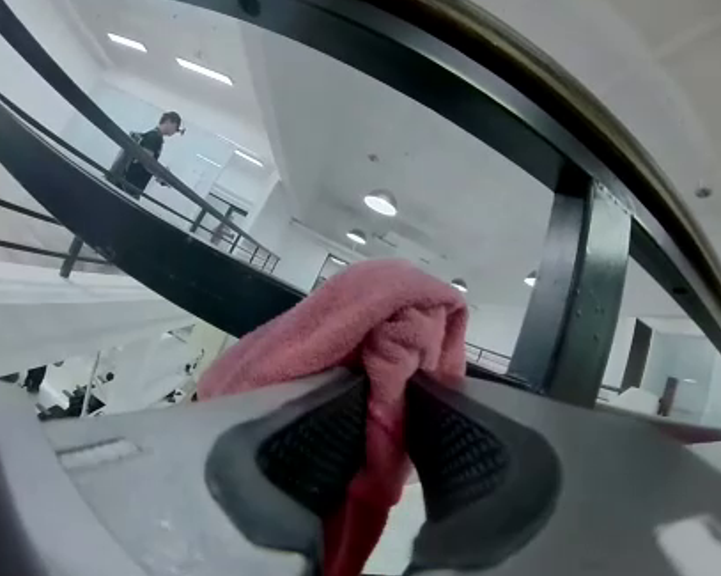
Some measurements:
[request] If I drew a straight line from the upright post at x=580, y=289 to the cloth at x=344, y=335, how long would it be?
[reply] 5.8 inches.
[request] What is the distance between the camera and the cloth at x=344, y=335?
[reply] 4.3 inches.
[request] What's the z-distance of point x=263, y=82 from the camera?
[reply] 71.9 inches.
